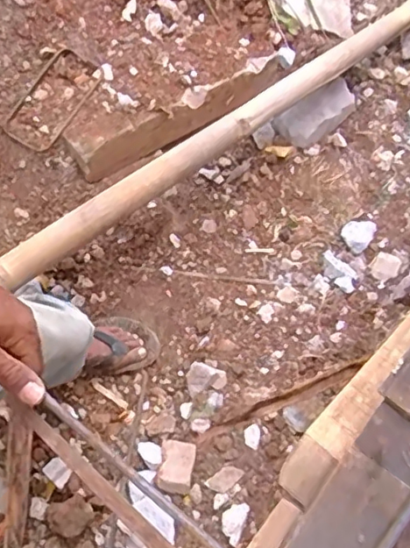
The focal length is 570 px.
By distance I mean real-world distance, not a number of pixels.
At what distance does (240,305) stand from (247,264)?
0.102 metres

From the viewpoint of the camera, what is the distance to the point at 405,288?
127.7cm

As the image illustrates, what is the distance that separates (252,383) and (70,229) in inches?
19.04

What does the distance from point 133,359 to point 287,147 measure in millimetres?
646

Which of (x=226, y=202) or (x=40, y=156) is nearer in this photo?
(x=40, y=156)

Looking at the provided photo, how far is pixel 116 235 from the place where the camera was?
1269mm

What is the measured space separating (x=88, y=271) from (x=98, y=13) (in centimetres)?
61.6

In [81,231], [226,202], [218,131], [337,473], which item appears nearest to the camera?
[337,473]

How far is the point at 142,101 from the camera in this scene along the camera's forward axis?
4.161 feet

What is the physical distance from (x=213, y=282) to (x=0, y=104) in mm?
590

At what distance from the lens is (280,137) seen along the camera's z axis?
1.423m

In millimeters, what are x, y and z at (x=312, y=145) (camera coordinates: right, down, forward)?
(273, -327, 1448)

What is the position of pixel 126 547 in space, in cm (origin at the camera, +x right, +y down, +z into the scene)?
(-14.5, 50.7, 107.0)

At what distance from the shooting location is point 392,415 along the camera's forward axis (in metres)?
0.431

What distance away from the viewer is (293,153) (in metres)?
1.420

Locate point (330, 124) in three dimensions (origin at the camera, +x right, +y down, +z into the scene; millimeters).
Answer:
(328, -387, 1479)

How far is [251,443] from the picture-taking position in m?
1.129

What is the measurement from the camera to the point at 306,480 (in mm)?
457

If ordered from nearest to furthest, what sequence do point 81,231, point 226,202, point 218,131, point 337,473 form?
1. point 337,473
2. point 81,231
3. point 218,131
4. point 226,202

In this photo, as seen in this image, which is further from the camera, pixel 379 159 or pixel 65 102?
pixel 379 159

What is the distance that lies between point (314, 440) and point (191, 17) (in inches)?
50.73

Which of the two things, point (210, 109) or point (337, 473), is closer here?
point (337, 473)

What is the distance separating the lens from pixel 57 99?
1.266 meters
